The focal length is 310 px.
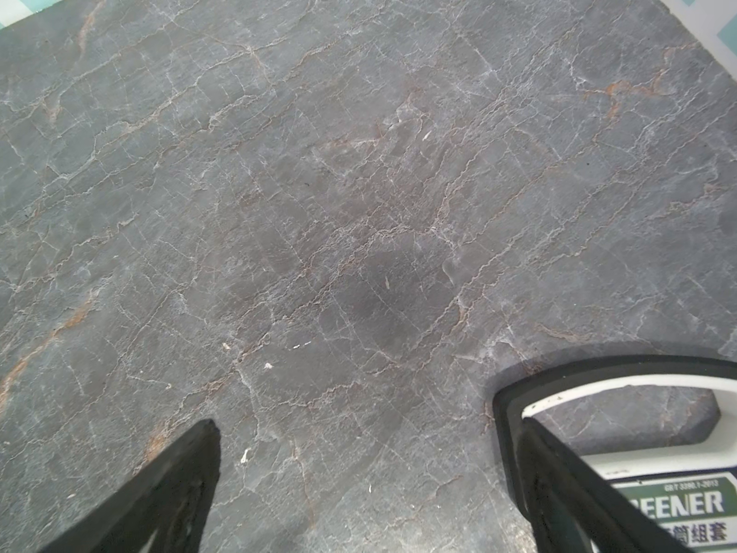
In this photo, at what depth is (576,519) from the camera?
2.77 inches

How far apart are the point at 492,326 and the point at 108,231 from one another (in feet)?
0.87

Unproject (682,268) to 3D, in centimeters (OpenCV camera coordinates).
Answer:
(18.2, -0.4, 17.9)

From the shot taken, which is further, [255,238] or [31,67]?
[31,67]

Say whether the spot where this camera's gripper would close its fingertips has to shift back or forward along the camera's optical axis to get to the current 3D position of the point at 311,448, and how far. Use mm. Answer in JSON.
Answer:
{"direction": "forward", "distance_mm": 82}

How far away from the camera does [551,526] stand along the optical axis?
8.2cm

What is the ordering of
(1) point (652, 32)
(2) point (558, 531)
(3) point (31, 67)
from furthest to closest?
(3) point (31, 67)
(1) point (652, 32)
(2) point (558, 531)

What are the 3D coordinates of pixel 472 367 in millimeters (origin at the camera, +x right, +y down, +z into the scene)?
(59, 48, 179)

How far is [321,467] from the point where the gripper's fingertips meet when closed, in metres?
0.10

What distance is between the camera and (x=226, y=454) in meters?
0.18

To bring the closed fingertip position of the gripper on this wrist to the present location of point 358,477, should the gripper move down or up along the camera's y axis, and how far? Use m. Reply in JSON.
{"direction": "down", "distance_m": 0.055}

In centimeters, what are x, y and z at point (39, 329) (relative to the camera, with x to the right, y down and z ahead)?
(-22.1, 3.3, 20.8)

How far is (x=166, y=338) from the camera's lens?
19.8 cm

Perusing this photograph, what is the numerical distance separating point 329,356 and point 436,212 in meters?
0.11

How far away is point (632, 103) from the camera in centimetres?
20.3

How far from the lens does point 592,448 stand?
0.543 ft

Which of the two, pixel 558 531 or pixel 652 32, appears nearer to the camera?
pixel 558 531

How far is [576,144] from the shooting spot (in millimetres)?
201

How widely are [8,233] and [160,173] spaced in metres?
0.12

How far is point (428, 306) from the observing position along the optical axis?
18.8 centimetres

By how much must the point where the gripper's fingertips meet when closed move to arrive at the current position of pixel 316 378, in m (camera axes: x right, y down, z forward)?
(-0.030, 0.009, 0.089)

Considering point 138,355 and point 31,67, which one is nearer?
point 138,355

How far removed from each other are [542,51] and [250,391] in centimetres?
29.2

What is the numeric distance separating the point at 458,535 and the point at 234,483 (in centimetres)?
12.3

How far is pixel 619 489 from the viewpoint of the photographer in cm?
14.8

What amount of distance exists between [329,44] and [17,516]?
0.35 metres

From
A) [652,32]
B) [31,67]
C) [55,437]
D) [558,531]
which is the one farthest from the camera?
[31,67]
